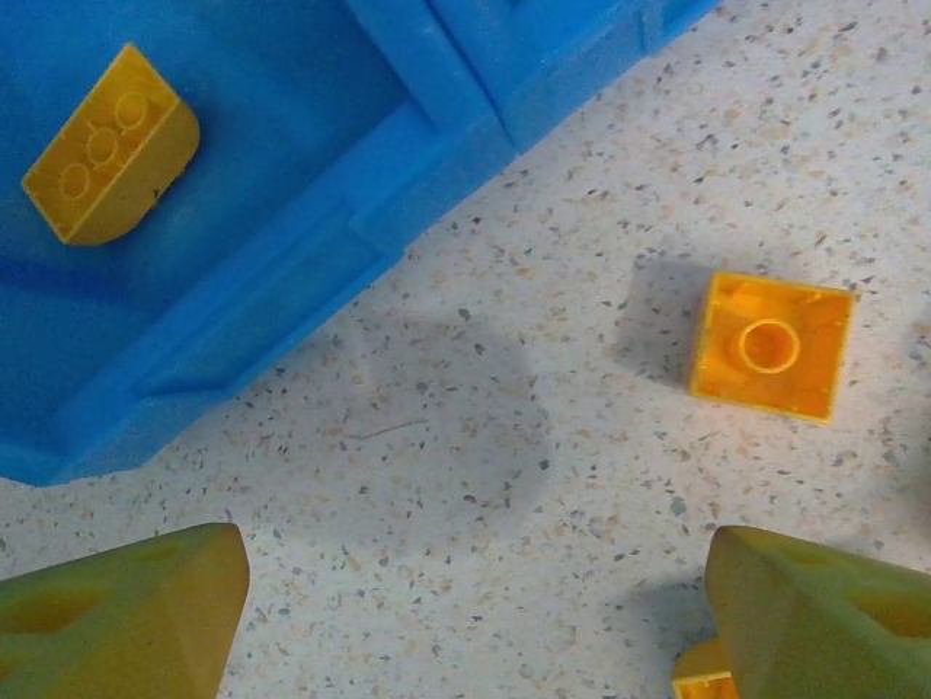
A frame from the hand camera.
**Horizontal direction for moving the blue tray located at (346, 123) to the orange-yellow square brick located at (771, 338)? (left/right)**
right

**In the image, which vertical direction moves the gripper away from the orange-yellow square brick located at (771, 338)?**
down

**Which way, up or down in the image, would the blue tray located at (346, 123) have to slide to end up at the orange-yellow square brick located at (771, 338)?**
down

